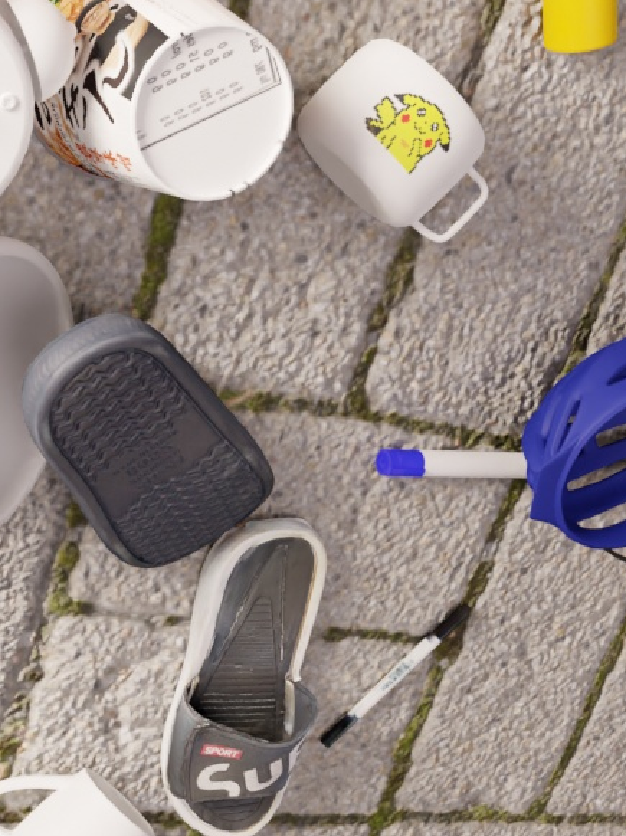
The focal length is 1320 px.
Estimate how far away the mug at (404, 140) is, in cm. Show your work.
Opposite edges: (333, 74), (474, 215)
True size across the view: about 11.5 cm
Size in the image = sqrt((474 - 333)^2 + (215 - 74)^2) = 199 px
Depth = focal length * true size / size in the image = 1320 * 11.5 / 199 = 76.3 cm
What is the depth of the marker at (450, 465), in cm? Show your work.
Opposite edges: (374, 464), (527, 466)
True size across the view: about 10.8 cm
Size in the image = sqrt((527 - 374)^2 + (466 - 464)^2) = 153 px
Depth = focal length * true size / size in the image = 1320 * 10.8 / 153 = 93.2 cm
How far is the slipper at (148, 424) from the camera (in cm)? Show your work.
Opposite edges: (61, 334), (211, 543)
True size across the view: about 15.2 cm
Size in the image = sqrt((211 - 61)^2 + (543 - 334)^2) = 257 px
Depth = focal length * true size / size in the image = 1320 * 15.2 / 257 = 78.1 cm
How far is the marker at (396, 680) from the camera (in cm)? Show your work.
Opposite edges: (323, 744), (469, 605)
True size across the view: about 15.2 cm
Size in the image = sqrt((469 - 323)^2 + (744 - 605)^2) = 202 px
Depth = focal length * true size / size in the image = 1320 * 15.2 / 202 = 99.3 cm
